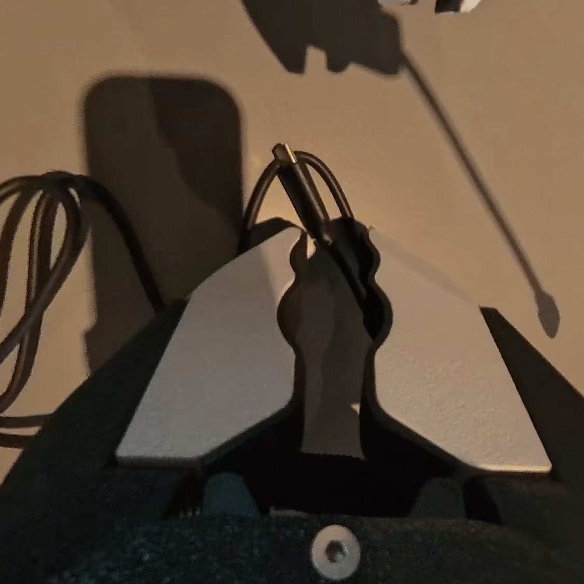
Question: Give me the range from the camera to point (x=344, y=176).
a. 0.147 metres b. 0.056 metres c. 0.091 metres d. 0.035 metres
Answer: a

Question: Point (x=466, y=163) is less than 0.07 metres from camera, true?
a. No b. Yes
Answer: a

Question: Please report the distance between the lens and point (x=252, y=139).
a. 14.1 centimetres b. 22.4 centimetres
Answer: a

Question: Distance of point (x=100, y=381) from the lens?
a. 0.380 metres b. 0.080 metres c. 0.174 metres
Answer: b

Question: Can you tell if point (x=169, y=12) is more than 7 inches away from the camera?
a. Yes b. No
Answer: b

